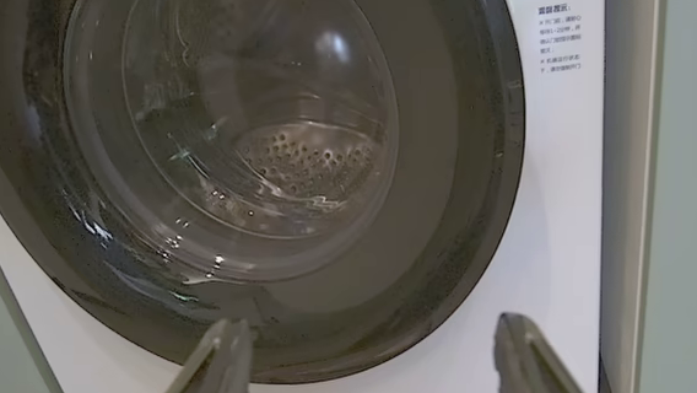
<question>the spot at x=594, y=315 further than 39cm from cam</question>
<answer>yep</answer>
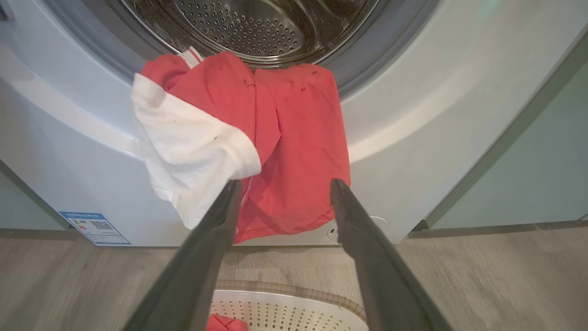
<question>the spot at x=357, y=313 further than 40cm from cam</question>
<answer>nope</answer>
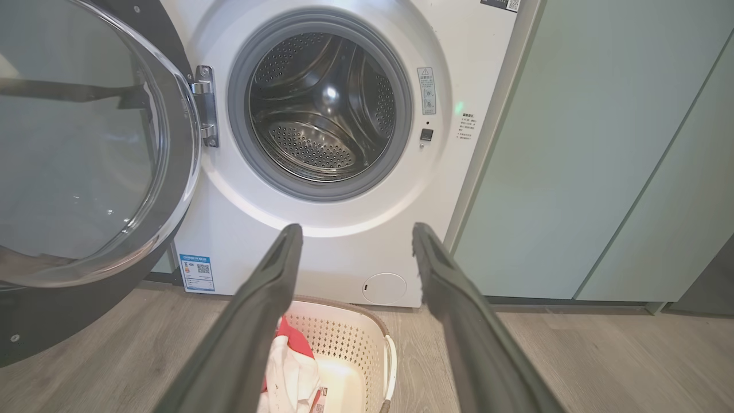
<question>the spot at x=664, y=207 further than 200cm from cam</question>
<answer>nope</answer>
